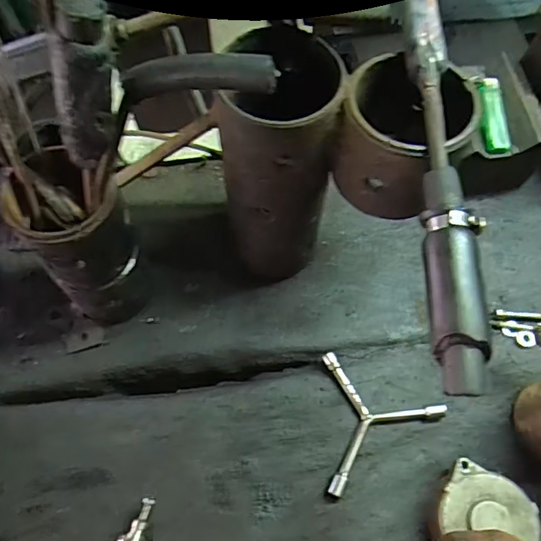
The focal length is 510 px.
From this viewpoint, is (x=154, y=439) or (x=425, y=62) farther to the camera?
(x=154, y=439)

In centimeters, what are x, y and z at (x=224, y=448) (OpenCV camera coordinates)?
(-4.2, 16.3, 46.6)

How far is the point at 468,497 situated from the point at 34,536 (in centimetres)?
36.5

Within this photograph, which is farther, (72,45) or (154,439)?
(154,439)

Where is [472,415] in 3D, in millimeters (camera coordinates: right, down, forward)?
(187, 134, 469)

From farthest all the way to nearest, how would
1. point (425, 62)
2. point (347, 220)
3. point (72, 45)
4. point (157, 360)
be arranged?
point (347, 220), point (157, 360), point (425, 62), point (72, 45)

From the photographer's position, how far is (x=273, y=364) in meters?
0.501

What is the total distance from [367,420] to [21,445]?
31.3 centimetres

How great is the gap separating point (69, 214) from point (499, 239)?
43.5 cm

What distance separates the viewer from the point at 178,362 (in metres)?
0.502

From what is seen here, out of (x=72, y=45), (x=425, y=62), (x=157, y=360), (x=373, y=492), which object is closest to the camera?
(x=72, y=45)

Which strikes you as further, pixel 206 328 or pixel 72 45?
pixel 206 328

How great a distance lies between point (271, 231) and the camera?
434mm

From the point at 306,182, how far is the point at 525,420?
28.6 centimetres

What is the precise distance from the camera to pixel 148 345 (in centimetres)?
50.3

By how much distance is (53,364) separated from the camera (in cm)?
48.6

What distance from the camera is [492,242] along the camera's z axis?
1.804 ft

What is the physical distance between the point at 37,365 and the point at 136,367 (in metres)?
0.092

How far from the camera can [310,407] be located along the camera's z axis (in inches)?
18.89

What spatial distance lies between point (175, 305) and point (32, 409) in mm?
161

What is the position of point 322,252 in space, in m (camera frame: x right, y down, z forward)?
(0.055, -0.019, 0.539)

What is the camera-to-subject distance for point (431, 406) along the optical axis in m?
0.466

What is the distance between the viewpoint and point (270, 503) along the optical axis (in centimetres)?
44.9
